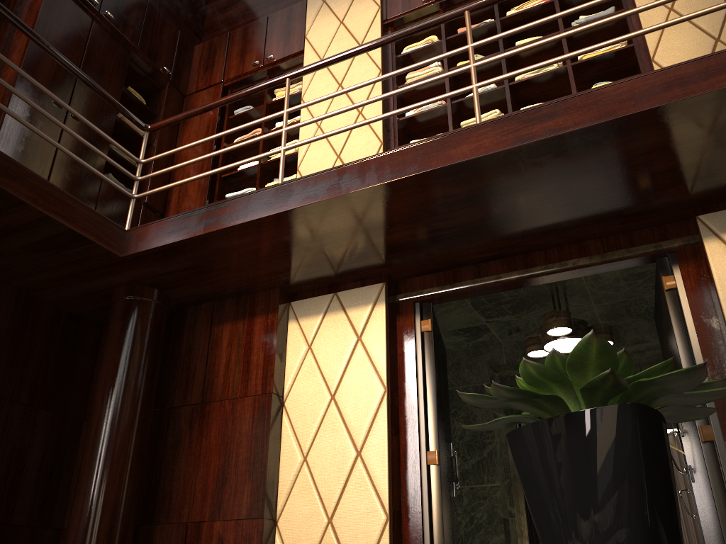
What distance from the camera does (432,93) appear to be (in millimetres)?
4139

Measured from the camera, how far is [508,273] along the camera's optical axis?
316cm

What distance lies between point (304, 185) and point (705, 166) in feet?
5.51

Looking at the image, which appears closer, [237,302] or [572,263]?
[572,263]

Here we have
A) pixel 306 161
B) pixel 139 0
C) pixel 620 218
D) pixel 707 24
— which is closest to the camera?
pixel 620 218

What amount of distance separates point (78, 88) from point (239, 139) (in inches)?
44.8

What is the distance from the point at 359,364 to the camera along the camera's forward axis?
3.20m

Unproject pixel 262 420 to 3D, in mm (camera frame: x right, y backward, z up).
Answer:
(-511, -3204, -757)

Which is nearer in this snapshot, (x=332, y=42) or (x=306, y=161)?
(x=306, y=161)

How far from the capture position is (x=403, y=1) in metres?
4.31

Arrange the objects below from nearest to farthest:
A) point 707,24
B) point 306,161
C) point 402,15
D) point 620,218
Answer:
point 620,218 < point 707,24 < point 306,161 < point 402,15

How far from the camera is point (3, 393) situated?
11.0 ft

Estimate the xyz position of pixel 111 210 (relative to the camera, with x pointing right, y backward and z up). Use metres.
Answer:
(-1.63, -4.07, 0.40)

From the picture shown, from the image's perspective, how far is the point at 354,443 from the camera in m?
3.04

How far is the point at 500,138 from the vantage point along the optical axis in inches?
97.5

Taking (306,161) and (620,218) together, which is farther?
(306,161)

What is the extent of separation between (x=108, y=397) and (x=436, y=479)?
5.62 feet

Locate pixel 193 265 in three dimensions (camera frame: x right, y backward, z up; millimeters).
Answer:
(-894, -3311, 32)

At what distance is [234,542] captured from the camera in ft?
9.81

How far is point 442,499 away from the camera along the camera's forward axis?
9.57 feet

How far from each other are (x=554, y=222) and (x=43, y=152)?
2893 mm

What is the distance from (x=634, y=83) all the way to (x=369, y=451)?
1.95 m

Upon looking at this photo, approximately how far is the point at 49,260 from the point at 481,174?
224 cm
